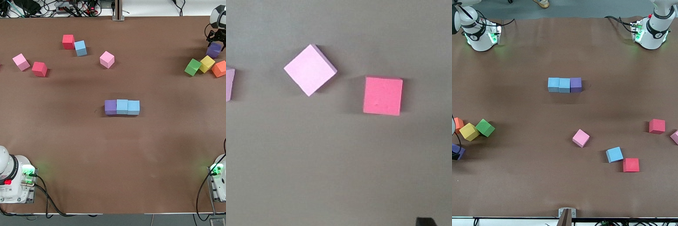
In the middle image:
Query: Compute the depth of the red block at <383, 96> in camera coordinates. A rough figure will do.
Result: Its depth is about 56 cm.
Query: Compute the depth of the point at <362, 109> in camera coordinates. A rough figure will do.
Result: Its depth is about 63 cm.
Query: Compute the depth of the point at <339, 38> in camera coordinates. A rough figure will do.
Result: Its depth is about 61 cm.
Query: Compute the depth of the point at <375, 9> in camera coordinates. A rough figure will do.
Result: Its depth is about 59 cm.
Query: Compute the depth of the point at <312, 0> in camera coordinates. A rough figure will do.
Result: Its depth is about 60 cm.
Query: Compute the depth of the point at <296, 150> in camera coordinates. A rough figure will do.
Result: Its depth is about 65 cm.
